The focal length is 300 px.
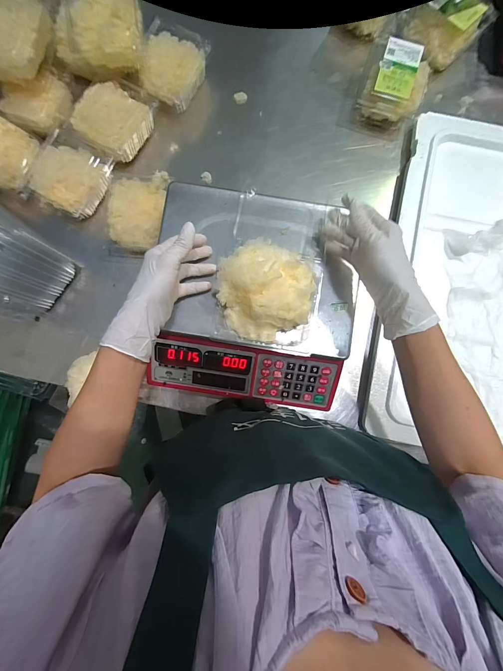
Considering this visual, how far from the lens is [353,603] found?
6.47 inches

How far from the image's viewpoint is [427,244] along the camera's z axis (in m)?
0.506

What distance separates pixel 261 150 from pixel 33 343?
0.542 meters

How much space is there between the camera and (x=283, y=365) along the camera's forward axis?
44.9 centimetres

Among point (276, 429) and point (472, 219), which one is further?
point (472, 219)

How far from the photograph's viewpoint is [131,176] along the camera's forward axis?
49.4 centimetres

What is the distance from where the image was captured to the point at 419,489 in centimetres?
25.1

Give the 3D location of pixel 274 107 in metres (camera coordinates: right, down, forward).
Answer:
(0.042, -0.424, 0.549)

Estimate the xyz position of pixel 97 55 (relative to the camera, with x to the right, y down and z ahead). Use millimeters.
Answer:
(-238, -432, 456)

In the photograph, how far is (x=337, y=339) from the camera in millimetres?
416

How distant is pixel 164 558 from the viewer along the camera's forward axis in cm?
17.8

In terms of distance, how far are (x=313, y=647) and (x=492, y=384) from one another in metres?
0.491

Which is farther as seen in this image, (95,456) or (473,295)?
(473,295)

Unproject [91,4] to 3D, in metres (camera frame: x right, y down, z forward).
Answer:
(-0.249, -0.515, 0.459)

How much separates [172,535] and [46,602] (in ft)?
0.239

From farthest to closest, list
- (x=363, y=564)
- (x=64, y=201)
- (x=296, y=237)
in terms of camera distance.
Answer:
1. (x=64, y=201)
2. (x=296, y=237)
3. (x=363, y=564)

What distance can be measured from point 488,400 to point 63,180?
2.553ft

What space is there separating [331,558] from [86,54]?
70.5cm

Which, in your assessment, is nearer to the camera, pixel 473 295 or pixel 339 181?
pixel 473 295

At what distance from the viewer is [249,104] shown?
1.814 feet

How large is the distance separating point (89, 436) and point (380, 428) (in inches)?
16.49

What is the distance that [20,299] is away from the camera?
17.02 inches

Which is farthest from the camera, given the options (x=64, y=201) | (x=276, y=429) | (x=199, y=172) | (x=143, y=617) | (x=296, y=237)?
(x=199, y=172)
